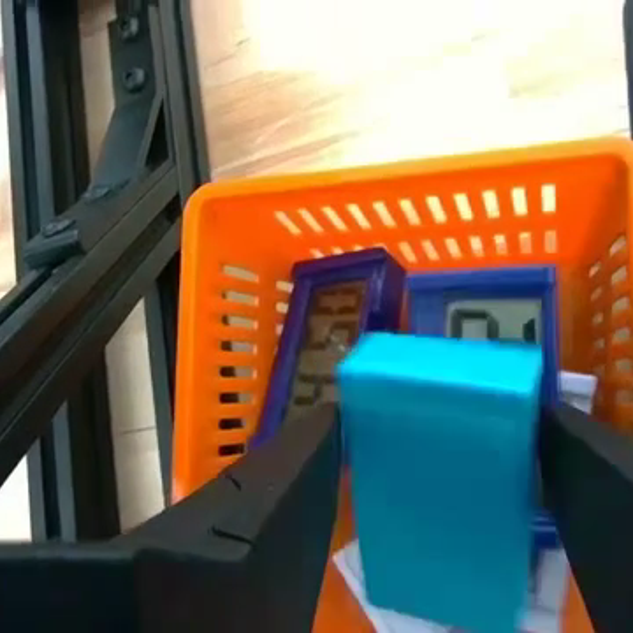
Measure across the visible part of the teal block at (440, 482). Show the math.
True span ≈ 3.2 cm
Opposite edges: (352, 478), (533, 487)
Span in the image = √((533 - 352)² + (487 - 478)²) = 181 px
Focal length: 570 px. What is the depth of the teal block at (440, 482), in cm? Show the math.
Depth = focal length · true span / span in the image = 570 · 3.2 / 181 = 10.1 cm
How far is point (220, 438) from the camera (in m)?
0.154
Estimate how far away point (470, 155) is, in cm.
13.0
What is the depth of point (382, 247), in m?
0.161
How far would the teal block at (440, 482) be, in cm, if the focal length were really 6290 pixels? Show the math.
Depth = focal length · true span / span in the image = 6290 · 3.2 / 181 = 111.2 cm
